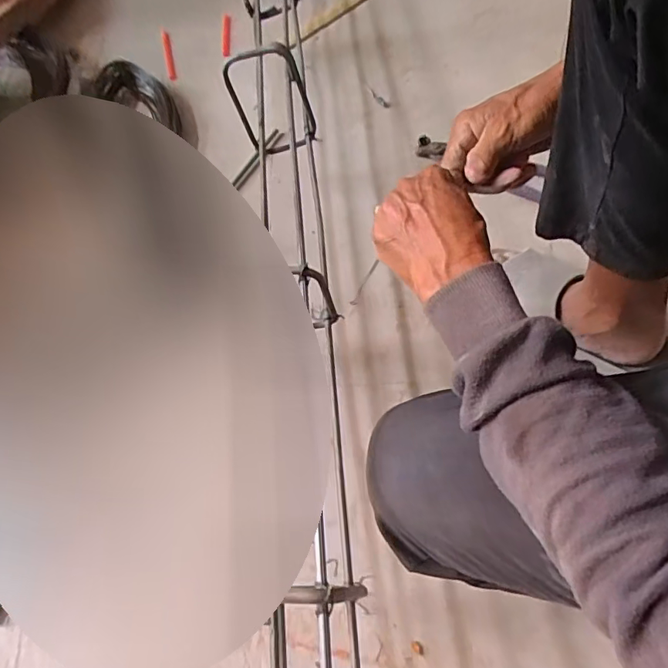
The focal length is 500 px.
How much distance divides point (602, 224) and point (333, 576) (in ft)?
1.34

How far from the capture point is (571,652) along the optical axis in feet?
1.52

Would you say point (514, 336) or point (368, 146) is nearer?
point (514, 336)

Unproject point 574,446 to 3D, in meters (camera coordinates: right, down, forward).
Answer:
(0.125, 0.058, 0.258)

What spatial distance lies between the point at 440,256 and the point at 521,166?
163 mm

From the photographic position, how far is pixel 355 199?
698mm

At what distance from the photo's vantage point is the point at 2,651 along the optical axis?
1.590 feet

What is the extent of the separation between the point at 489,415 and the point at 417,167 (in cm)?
54.1

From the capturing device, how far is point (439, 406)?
382mm

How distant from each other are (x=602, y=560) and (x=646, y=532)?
2.3 centimetres

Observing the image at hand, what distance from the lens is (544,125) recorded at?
1.346ft

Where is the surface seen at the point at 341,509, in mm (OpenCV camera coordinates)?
(8, 184, 521)

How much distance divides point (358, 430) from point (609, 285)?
29.2 cm

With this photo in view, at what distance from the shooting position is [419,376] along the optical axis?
0.59 metres

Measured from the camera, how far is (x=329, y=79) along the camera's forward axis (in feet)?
2.43

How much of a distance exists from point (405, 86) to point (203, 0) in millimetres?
392

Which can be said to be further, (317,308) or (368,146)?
(368,146)

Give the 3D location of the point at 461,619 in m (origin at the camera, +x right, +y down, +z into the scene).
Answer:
(0.122, 0.273, 0.475)

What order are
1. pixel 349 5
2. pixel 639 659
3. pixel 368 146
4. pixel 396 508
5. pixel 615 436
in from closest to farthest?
pixel 639 659 < pixel 615 436 < pixel 396 508 < pixel 368 146 < pixel 349 5

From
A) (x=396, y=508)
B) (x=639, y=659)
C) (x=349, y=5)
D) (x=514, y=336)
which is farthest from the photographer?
(x=349, y=5)

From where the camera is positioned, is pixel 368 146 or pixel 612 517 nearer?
pixel 612 517

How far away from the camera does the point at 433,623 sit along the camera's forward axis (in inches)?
18.70

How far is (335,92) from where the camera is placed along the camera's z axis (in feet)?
2.43
